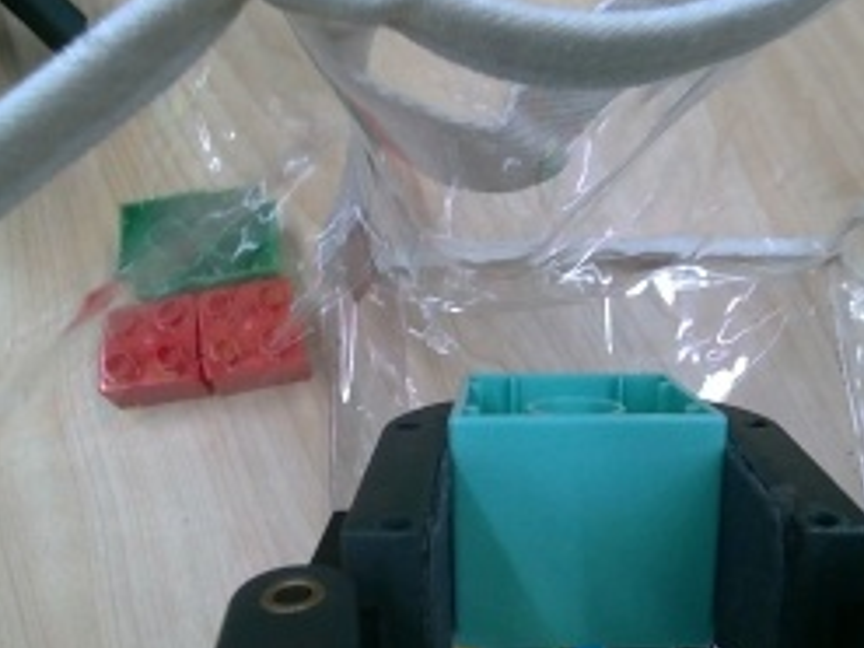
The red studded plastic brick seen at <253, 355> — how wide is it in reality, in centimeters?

3.2 centimeters

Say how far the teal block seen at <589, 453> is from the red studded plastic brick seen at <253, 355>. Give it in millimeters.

187 millimeters

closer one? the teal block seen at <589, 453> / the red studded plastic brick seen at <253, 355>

The teal block

